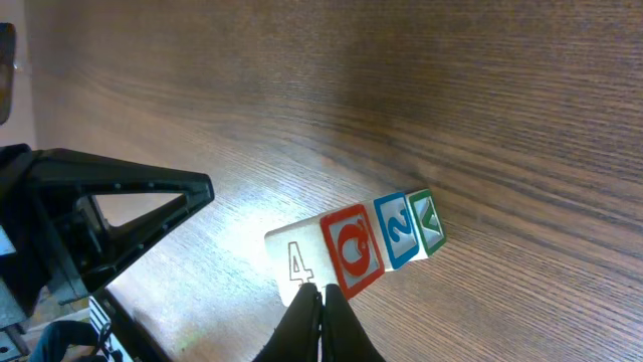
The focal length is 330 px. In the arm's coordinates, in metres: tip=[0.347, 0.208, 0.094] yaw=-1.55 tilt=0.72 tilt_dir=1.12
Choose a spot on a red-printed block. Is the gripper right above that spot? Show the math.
Red-printed block: at (347, 230)
Where the gripper would land: (366, 269)
Offset right in the image ≈ -0.007 m
Offset up in the image ≈ 0.014 m
Image right, in the arm's axes = (cos(yaw), sin(yaw)) = (cos(-1.55), sin(-1.55)) = (0.021, -1.000)
Image up, in the arm's axes = (-sin(yaw), cos(yaw)) = (1.000, 0.021)
Move = offset right × image right + offset up × image up = -0.007 × (0.021, -1.000) + 0.014 × (1.000, 0.021) = (0.014, 0.007) m
New position = tip + move = (0.347, 0.208) + (0.014, 0.007) = (0.361, 0.215) m
Distance to move = √(0.014² + 0.007²) = 0.016 m
Lined up (within 0.02 m)? 0.016 < 0.02, so yes
